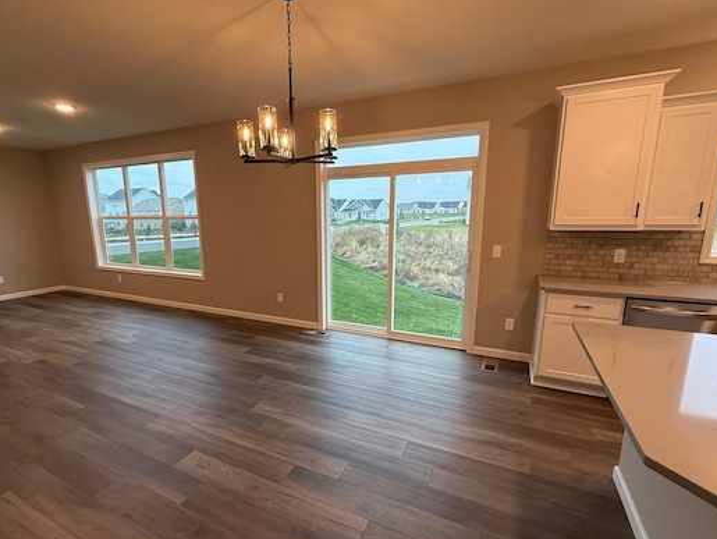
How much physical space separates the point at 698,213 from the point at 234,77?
387 centimetres

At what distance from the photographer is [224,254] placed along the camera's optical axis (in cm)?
492

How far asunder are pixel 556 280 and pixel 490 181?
1.09 m

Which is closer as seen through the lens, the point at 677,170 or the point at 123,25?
the point at 123,25

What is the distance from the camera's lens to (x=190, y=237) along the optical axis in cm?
530

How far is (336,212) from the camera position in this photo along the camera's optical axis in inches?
168

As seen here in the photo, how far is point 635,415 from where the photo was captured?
104 centimetres

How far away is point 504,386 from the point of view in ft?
9.99

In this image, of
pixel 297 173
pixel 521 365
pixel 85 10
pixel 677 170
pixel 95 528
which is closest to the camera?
pixel 95 528

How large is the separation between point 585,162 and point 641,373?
2157 millimetres

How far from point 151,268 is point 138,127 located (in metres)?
2.22

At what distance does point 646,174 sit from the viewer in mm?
2814

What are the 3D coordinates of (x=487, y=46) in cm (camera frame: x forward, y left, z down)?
(279, -95, -166)

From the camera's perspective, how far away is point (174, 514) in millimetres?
1619

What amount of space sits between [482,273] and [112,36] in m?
3.62

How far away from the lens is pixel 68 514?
1576 millimetres

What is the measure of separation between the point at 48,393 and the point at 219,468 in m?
1.90

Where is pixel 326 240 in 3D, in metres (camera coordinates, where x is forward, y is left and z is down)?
(4.30, 0.42, -0.35)

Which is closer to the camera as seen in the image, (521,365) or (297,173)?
(521,365)

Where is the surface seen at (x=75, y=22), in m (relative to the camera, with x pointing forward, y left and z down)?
(2.20, 1.84, -1.59)

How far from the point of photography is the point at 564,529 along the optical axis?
1.66m

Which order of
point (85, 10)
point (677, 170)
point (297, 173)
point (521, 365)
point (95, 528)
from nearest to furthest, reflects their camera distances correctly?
point (95, 528), point (85, 10), point (677, 170), point (521, 365), point (297, 173)

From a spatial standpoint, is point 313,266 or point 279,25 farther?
point 313,266
